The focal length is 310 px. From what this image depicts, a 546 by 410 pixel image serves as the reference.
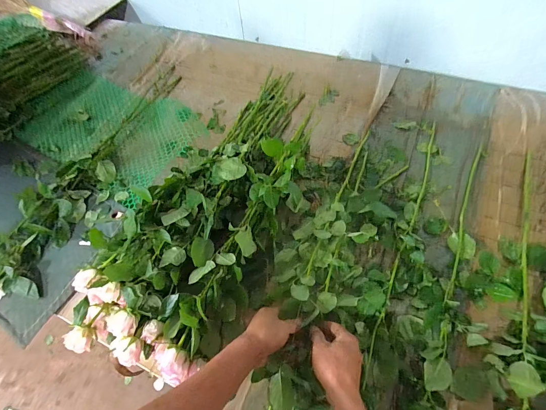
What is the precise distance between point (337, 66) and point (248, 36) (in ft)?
1.364

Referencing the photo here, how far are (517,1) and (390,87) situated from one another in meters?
0.376

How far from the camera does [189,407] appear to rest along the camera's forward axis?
0.361 meters

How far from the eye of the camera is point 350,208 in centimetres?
66.0

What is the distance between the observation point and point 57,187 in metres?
0.706

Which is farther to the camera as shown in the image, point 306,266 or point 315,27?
point 315,27

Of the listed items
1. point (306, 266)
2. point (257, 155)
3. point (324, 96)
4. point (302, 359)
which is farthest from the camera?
point (324, 96)

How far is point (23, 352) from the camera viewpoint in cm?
118.9

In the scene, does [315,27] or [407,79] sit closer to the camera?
[407,79]

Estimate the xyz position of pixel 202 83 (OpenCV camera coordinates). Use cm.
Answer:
(-21.8, -37.0, 92.8)

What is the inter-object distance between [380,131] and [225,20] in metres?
0.766

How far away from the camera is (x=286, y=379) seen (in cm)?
49.2

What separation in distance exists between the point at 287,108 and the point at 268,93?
68 millimetres

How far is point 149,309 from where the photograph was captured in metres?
0.523

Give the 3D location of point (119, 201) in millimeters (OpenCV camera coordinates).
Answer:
(-361, -8, 702)

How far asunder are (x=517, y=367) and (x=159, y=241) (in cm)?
62.1

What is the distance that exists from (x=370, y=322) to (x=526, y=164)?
1.671ft

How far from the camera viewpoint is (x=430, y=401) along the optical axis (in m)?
0.485

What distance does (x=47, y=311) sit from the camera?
1.938 ft

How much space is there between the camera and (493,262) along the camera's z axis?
582 millimetres

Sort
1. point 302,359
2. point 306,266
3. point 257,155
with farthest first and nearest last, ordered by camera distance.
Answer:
point 257,155 > point 306,266 > point 302,359

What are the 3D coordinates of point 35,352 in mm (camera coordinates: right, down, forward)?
(-972, 602, 1200)

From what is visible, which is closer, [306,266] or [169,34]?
[306,266]
